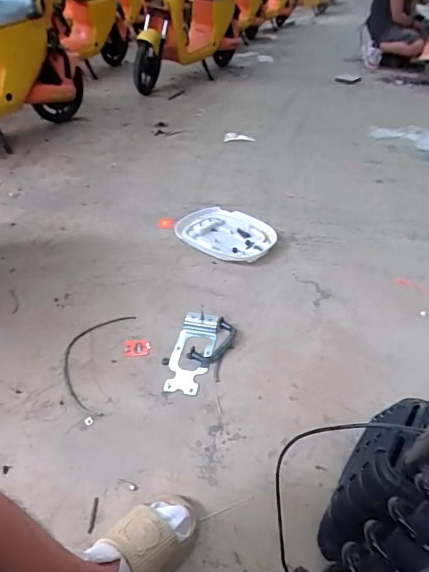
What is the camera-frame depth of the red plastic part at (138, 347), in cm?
109.2
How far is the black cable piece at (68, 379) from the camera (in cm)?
106.2
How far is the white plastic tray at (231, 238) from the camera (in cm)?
151.9
